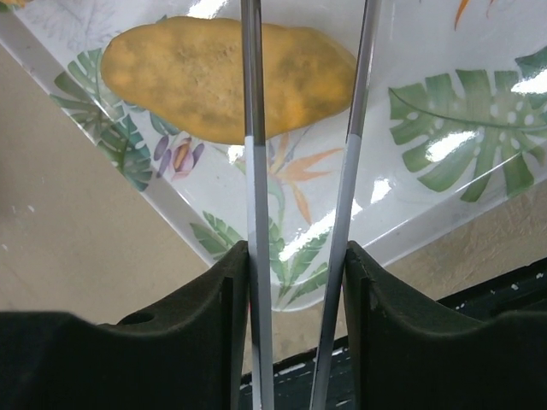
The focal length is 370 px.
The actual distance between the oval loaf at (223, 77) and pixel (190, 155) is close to 8 centimetres.
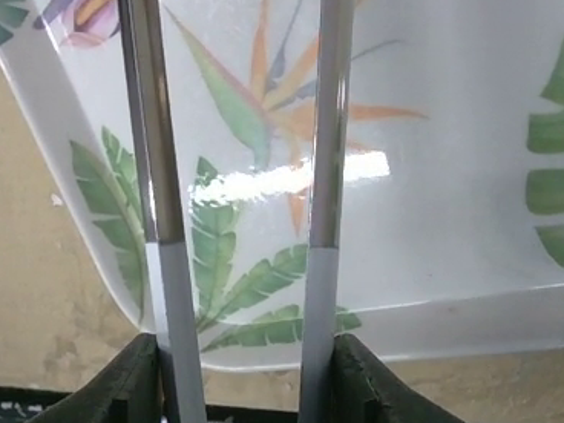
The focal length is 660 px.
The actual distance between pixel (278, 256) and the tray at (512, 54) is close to 10 centimetres.
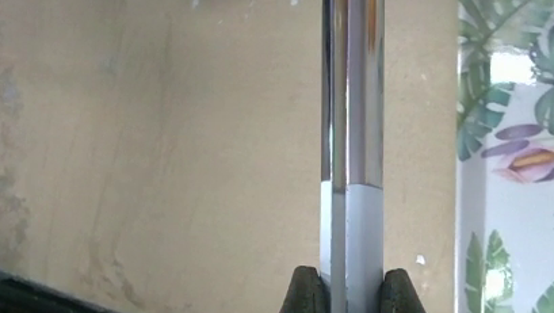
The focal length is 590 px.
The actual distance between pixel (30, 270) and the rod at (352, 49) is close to 44 centimetres.
